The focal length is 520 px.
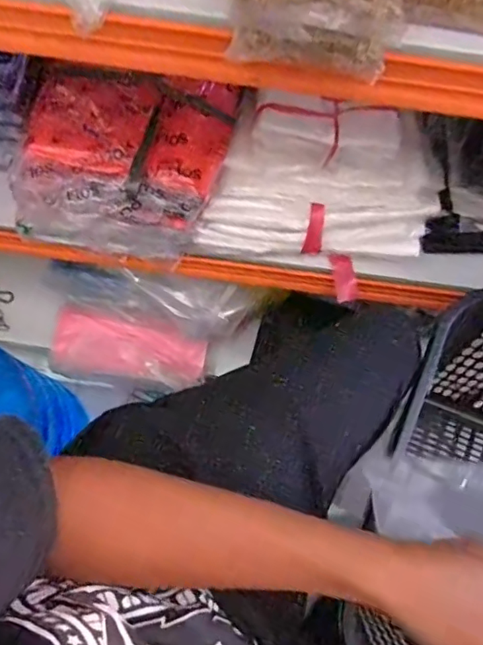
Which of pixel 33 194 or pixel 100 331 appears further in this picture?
pixel 100 331

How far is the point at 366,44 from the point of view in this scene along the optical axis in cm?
32.4

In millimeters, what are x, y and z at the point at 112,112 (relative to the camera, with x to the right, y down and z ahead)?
(-144, -234, 578)

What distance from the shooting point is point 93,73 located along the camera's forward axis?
59.4 centimetres

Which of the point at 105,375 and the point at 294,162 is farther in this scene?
the point at 105,375

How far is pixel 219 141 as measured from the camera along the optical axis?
0.588 m

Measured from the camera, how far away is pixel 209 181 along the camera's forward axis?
578mm

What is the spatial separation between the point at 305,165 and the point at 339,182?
0.044m

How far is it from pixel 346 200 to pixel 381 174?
0.161 ft

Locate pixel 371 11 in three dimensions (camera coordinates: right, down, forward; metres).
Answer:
(0.073, -0.174, 0.289)

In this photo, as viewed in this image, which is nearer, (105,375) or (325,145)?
(325,145)

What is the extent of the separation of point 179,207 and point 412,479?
1.146 feet

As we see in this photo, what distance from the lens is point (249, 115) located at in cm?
59.4

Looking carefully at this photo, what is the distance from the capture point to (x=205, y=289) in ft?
2.400

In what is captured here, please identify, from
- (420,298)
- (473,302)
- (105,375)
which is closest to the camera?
(473,302)

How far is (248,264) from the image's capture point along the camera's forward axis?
0.679m

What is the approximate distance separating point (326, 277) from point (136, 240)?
0.245 metres

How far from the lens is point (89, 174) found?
54.7 centimetres

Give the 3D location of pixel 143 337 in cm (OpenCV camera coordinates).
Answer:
(-16.6, 2.6, 87.5)

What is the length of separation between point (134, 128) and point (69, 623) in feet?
1.597

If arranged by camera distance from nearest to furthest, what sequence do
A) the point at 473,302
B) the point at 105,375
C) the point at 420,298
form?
the point at 473,302 < the point at 420,298 < the point at 105,375

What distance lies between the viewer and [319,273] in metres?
0.671

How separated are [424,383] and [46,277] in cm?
64.4
